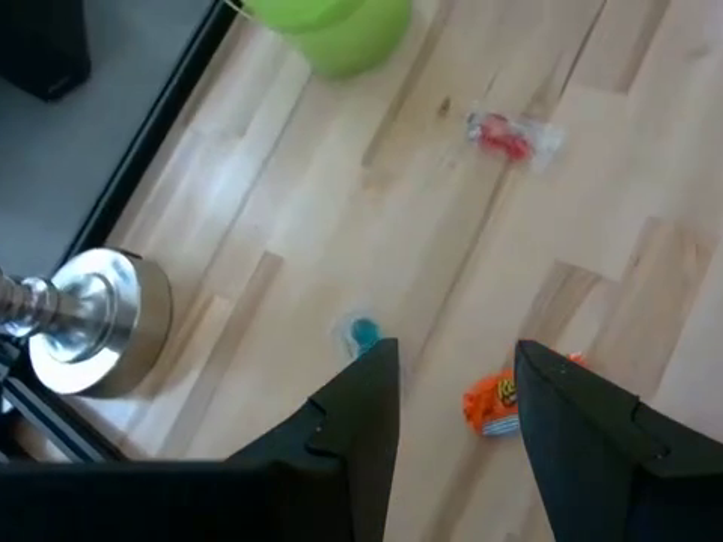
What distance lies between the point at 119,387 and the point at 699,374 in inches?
17.06

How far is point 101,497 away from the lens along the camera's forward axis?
3.7 centimetres

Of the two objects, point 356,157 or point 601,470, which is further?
point 356,157

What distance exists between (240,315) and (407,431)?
0.172 metres

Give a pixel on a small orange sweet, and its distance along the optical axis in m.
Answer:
(493,402), 0.292 m

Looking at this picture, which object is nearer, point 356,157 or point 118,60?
point 356,157

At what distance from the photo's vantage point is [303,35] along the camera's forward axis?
1.255 feet

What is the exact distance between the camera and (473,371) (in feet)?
1.033

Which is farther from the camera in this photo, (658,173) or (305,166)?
(305,166)

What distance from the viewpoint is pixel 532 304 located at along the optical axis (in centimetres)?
31.1

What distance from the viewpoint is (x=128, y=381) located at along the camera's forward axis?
43.0 centimetres

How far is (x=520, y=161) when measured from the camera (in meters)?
0.342

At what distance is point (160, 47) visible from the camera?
6.764 feet

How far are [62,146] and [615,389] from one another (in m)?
2.478

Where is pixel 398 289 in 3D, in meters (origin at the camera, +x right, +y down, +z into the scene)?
(0.028, 0.014, 0.356)

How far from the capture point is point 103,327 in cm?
41.8

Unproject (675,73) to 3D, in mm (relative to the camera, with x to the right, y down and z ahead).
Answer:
(215, -136, 311)
